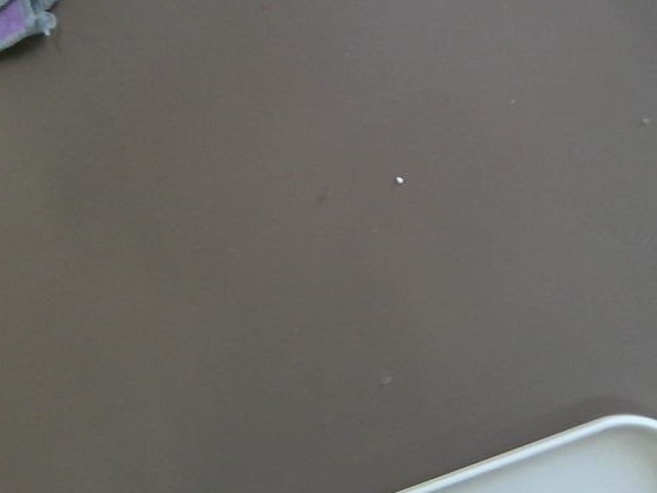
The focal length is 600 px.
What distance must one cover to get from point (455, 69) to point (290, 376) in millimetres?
170

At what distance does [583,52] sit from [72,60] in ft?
0.832

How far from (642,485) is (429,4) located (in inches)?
9.71

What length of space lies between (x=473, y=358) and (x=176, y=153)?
0.585 ft

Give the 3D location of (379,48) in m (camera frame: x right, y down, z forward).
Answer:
(0.025, -0.096, 0.290)

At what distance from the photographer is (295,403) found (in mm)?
303

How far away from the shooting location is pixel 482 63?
28.4cm

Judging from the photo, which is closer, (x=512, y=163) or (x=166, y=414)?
(x=512, y=163)

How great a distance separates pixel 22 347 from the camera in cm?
31.9

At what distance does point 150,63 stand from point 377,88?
116 millimetres

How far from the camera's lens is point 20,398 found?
320 millimetres

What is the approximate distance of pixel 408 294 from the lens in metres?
0.294

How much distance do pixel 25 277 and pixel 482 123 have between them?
246 millimetres

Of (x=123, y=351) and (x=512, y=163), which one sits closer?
(x=512, y=163)

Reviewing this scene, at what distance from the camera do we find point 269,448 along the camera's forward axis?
12.03 inches

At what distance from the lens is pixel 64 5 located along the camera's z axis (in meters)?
0.307

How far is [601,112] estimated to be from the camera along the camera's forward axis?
0.279 meters

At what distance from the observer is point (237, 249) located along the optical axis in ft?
0.992

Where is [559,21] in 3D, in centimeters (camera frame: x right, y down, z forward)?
(10.9, -10.6, 27.9)

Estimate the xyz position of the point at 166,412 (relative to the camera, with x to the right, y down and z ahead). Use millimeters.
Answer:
(-83, 85, 311)
